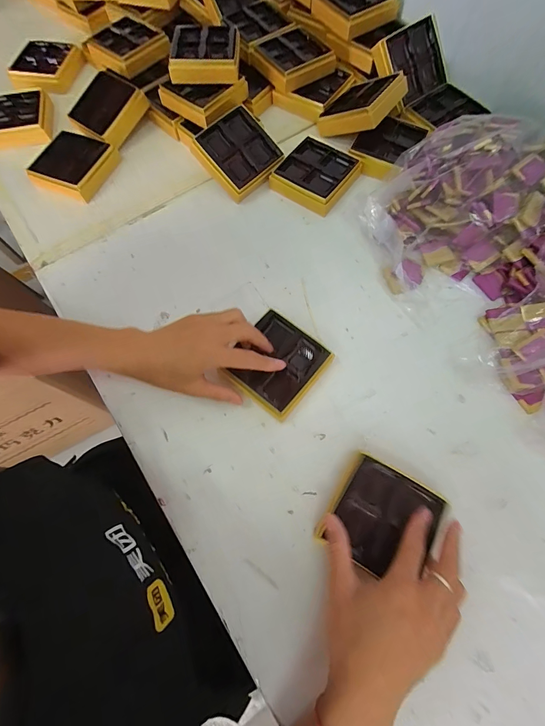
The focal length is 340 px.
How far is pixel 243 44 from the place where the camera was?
553mm

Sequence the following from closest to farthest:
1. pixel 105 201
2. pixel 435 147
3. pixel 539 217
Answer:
pixel 539 217 < pixel 435 147 < pixel 105 201

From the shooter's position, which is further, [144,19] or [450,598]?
[144,19]

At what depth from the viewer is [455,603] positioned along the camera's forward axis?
0.268 m

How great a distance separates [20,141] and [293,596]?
767 mm

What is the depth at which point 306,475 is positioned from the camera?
1.174ft

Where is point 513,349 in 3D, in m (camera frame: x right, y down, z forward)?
(0.278, -0.015, 0.387)

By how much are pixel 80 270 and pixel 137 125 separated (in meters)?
0.282

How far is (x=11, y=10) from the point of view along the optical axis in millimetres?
758

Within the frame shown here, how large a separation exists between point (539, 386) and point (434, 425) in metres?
0.119

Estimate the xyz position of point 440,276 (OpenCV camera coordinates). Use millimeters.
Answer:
(221, -114, 441)

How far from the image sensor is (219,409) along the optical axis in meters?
0.387

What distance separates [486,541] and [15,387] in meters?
0.860

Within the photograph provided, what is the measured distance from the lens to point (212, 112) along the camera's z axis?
0.507 metres

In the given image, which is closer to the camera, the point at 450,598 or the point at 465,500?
the point at 450,598

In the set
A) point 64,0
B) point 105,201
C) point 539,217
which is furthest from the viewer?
point 64,0

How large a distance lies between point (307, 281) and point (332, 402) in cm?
16.7

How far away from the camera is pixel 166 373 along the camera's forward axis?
33.5 cm

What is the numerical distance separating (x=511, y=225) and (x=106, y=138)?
598 millimetres

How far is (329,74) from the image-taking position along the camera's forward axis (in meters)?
0.549

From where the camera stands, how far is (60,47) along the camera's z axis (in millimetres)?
637

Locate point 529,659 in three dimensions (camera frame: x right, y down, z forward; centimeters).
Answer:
(23.1, 26.5, 30.1)

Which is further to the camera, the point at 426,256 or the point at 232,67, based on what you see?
the point at 232,67
